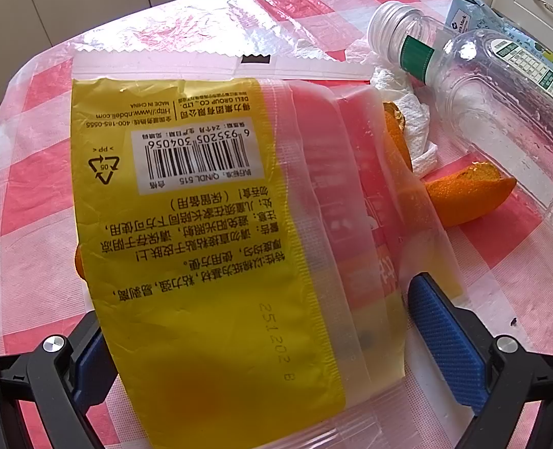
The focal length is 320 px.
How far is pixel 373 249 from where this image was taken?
0.095 m

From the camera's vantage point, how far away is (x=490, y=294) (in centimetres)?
11.1

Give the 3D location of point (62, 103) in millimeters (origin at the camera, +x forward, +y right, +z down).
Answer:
(177, -155, -82)

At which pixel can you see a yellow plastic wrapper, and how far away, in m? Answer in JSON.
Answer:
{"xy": [209, 226], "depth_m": 0.073}

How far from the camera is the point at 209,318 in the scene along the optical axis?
70 mm

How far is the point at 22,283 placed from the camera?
11.7cm

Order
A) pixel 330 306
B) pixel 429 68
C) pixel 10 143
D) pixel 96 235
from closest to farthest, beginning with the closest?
1. pixel 96 235
2. pixel 330 306
3. pixel 429 68
4. pixel 10 143

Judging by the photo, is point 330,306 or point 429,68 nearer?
point 330,306

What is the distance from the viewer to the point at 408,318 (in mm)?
105

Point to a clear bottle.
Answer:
(515, 103)

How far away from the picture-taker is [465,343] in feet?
0.236

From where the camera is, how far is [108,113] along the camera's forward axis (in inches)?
2.62

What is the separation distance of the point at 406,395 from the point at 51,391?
0.111 m

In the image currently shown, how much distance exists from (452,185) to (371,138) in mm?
45

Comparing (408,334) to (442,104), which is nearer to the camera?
(408,334)

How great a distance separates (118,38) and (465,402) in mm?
322

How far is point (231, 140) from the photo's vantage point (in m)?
0.077

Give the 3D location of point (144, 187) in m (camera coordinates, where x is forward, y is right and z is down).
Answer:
(0.068, -0.030, -0.008)

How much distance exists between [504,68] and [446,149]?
0.056m
